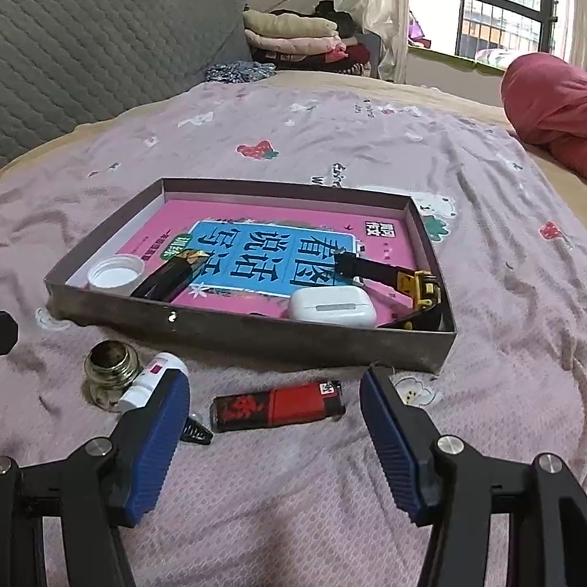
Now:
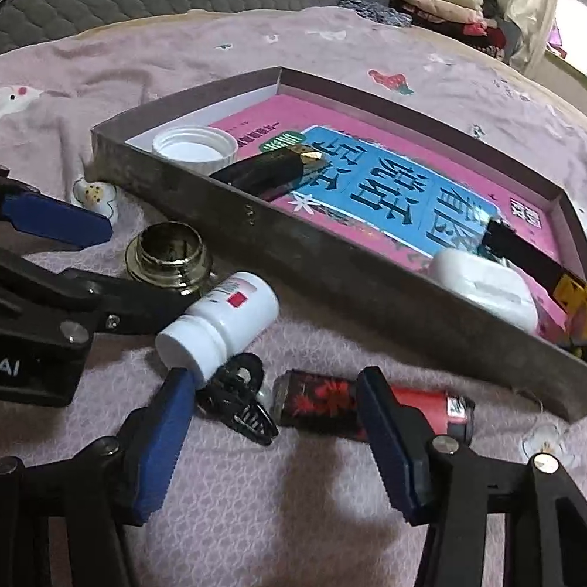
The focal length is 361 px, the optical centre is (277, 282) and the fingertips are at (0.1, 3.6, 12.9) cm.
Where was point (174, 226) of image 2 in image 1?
[108, 343]
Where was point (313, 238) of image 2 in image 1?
[202, 317]
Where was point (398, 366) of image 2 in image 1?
[281, 375]
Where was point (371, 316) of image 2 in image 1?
[257, 350]
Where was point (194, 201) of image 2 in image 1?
[126, 314]
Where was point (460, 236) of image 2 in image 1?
[318, 273]
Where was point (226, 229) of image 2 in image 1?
[148, 327]
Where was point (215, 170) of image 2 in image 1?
[133, 289]
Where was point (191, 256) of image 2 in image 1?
[123, 359]
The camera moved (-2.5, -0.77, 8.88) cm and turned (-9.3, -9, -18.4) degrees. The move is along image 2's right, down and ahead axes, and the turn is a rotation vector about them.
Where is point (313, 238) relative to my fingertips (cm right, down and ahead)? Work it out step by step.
In image 1: (202, 317)
Lens distortion: small
With the camera's turn undone = (202, 317) rotated by (9.3, 9, 18.4) degrees = (261, 243)
Shift in x = 261 - 313 = -52 px
Pixels from centre = 261 - 277 = -16 px
Depth = (focal length × move right - pixels from centre × move ahead) / shift = (361 × (-2.5) - (-16) × 8.88) / (-52) = (-902.5 - (-142.08)) / (-52) = -760.42 / (-52) = 14.6 cm
Right of the camera = (x - centre x) × depth / focal length = (313 - 277) × 14.6 / 361 = 1.5 cm
Down from the camera = (y - centre y) × depth / focal length = (238 - 282) × 14.6 / 361 = -1.8 cm
Offset = (right, down, depth) - fingertips = (1.5, -1.8, 14.6) - (0.1, 3.6, 12.9) = (1.4, -5.4, 1.7) cm
Between the fingers? no
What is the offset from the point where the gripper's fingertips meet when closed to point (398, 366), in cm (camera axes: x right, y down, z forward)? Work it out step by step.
In image 1: (281, 375)
Lens distortion: too large to triangulate
Depth by eye ≈ 13.9 cm
Right of the camera ≈ 5.0 cm
Down from the camera ≈ 3.5 cm
Offset = (right, down, depth) - fingertips = (5.0, 3.5, 13.9) - (0.1, 3.6, 12.9) = (4.9, -0.1, 1.0) cm
Between the fingers? maybe
